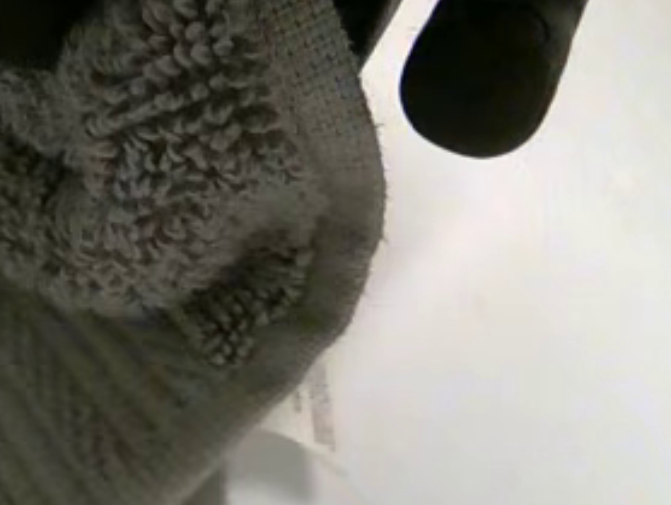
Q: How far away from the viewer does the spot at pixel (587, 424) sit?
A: The camera is 25.3 centimeters from the spot at pixel (587, 424).
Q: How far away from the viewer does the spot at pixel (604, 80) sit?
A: The camera is 36.7 centimeters from the spot at pixel (604, 80).
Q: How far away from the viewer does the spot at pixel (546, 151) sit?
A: The camera is 30.8 centimeters from the spot at pixel (546, 151).
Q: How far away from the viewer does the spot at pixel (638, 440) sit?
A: The camera is 26.2 centimeters from the spot at pixel (638, 440).
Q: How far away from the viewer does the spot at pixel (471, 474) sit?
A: The camera is 22.0 centimeters from the spot at pixel (471, 474).
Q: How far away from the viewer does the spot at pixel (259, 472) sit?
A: The camera is 18.5 centimeters from the spot at pixel (259, 472).
